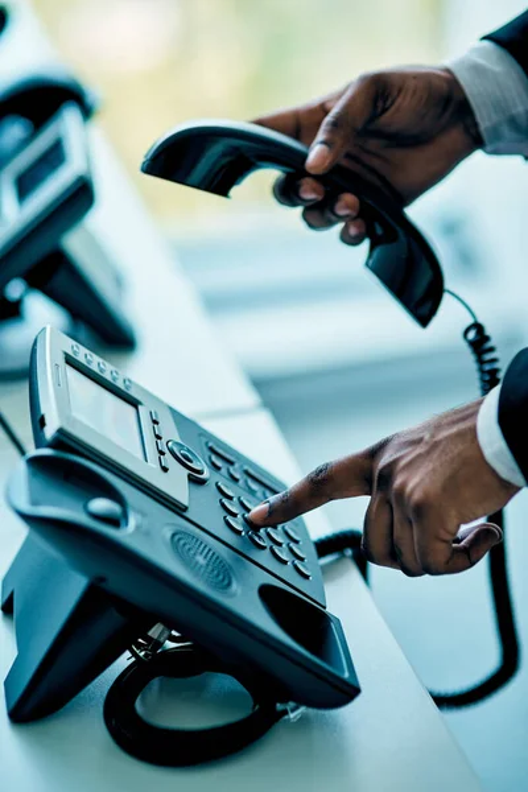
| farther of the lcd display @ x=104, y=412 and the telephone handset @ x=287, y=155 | telephone handset |
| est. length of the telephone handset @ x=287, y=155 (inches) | 8.0 |
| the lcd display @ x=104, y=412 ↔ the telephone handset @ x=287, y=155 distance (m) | 0.251 |
